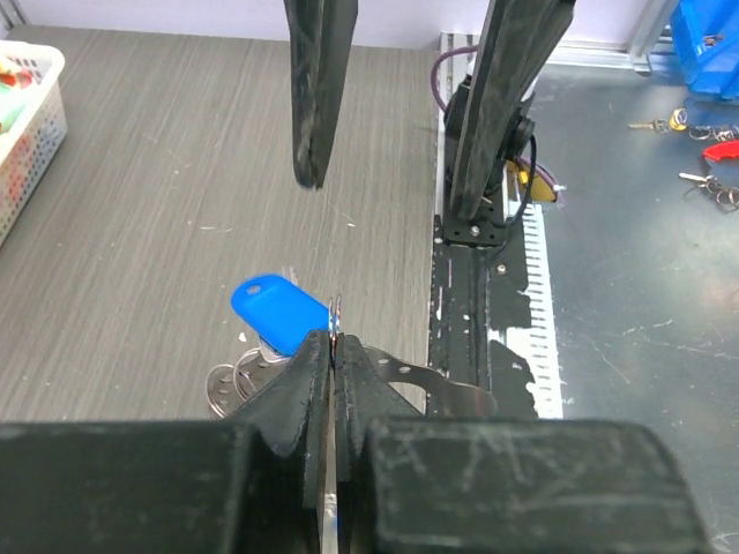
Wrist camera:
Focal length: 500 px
Operator: How far does the camera sit from pixel (170, 366) (millimeters)? Answer in a sentence.
Robot: Pixel (170, 366) sits about 491 mm away.
Operator: How far is pixel (71, 162) from where the picture was taken (millimeters)? Answer in a sentence.
Robot: Pixel (71, 162) sits about 633 mm away.
Operator: Find the depth of pixel (567, 403). Report lengths in millimeters. Tell me briefly.
Robot: About 487 mm from the camera.
Operator: need distance pixel (726, 465) to pixel (71, 162)
Report lengths in millimeters. Tell me briefly.
Robot: approx 801 mm
Operator: What's the camera's distance to pixel (601, 354) (millimeters)? Tell me briefly.
Robot: Around 516 mm.
Operator: Is pixel (322, 106) farther from the camera than pixel (726, 465), or is it the other way around? Tell me briefly.
Robot: Pixel (726, 465), I'd say.
Operator: What's the camera depth reading for pixel (487, 316) (millimeters)? Tell me briefly.
Robot: Looks like 533 mm.
